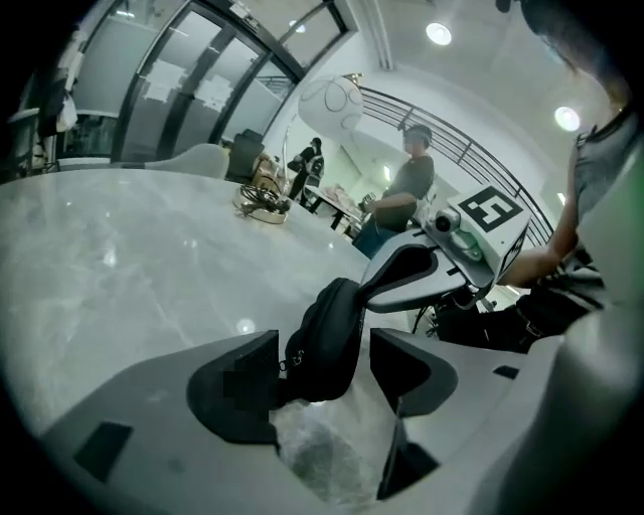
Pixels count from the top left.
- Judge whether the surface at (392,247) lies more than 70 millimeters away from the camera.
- yes
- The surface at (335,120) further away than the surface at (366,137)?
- no
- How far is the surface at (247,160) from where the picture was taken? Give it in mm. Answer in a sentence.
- It's roughly 1987 millimeters from the lens.
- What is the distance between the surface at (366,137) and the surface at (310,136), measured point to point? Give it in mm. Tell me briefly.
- About 1263 millimeters.
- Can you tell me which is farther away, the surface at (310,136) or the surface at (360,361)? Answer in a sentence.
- I'd go with the surface at (310,136).
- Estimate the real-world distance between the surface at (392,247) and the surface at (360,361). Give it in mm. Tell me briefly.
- roughly 151 millimeters
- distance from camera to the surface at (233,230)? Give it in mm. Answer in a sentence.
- The depth is 240 millimeters.
